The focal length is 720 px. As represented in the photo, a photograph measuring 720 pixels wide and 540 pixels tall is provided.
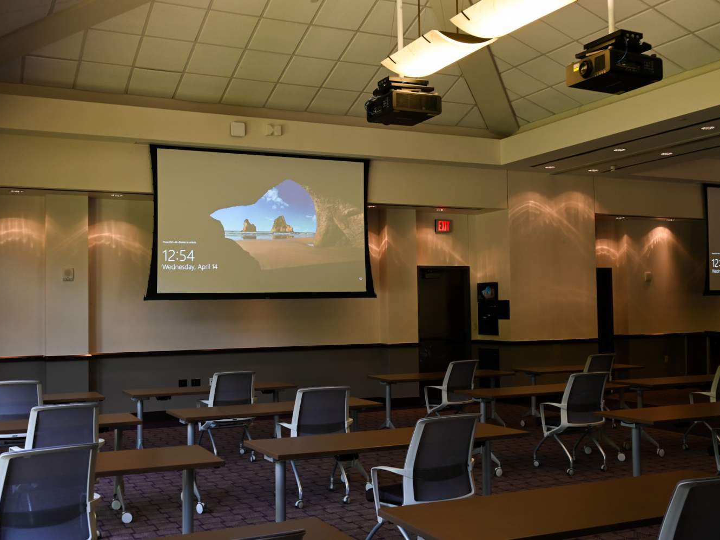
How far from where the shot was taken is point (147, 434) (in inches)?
350

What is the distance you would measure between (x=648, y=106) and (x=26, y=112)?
697 centimetres

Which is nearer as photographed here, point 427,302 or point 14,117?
point 14,117

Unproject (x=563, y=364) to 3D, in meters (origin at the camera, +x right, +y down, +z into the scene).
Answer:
(3.17, 1.47, 11.23)

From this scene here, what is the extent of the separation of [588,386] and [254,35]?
511cm

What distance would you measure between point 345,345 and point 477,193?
304cm

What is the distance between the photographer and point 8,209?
30.3 ft

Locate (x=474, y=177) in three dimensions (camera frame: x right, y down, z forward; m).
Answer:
(1.70, -1.37, 10.72)

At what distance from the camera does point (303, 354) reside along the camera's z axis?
10.7 m

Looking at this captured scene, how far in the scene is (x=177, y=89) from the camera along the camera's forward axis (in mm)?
8779

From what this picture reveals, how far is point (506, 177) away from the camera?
1097cm

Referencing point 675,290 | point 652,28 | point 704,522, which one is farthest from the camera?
point 675,290

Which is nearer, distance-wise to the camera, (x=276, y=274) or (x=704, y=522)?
(x=704, y=522)

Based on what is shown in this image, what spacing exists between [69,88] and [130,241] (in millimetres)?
2274

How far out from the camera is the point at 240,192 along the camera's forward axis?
9.12 metres

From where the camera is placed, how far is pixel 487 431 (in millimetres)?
4648

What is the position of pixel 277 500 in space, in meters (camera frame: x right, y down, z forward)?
(-0.49, 1.36, 4.28)

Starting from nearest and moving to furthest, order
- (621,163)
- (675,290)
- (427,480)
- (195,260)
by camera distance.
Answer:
(427,480) < (195,260) < (621,163) < (675,290)

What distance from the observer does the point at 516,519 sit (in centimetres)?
270

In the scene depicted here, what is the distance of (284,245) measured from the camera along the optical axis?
9.42 meters

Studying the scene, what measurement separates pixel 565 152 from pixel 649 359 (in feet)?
18.2

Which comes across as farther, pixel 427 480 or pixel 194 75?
pixel 194 75

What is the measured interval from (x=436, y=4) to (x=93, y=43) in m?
3.76
